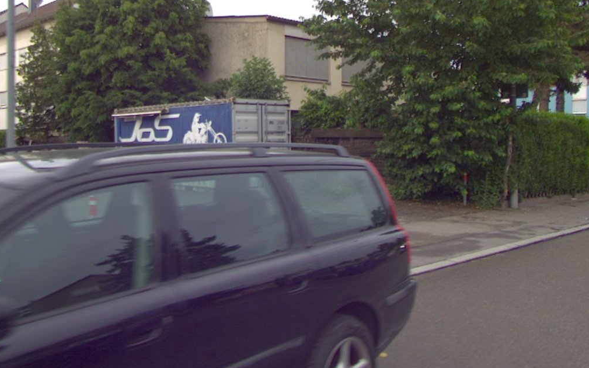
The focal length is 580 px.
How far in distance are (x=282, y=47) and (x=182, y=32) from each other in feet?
12.9

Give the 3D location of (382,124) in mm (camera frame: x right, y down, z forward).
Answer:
(2131, -1458, 15158)

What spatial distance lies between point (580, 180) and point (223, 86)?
464 inches

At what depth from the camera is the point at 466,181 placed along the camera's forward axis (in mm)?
14782

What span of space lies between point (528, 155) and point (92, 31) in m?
16.3

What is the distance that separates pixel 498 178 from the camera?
1458 centimetres

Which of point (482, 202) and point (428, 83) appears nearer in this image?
point (428, 83)

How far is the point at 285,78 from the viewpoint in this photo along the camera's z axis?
74.6ft

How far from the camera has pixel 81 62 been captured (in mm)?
22289

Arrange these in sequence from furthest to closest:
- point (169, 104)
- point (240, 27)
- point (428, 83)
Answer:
point (240, 27), point (169, 104), point (428, 83)

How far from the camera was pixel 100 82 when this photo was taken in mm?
21417

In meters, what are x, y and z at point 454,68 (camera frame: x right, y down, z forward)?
(3.60, -2.59, 14.13)

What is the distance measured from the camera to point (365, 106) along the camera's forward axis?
1633 cm

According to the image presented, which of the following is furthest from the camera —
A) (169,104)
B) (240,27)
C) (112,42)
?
(240,27)

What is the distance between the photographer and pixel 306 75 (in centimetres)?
2387

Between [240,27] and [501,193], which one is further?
[240,27]

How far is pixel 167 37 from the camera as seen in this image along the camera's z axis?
22138mm

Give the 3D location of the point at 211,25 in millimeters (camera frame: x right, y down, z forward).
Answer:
(-3441, -6343, 23695)

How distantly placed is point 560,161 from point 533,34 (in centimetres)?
470

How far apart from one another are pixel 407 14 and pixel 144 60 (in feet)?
34.7

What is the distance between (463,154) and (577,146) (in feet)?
18.2

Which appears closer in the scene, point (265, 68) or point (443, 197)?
point (443, 197)

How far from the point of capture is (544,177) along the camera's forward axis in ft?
53.1
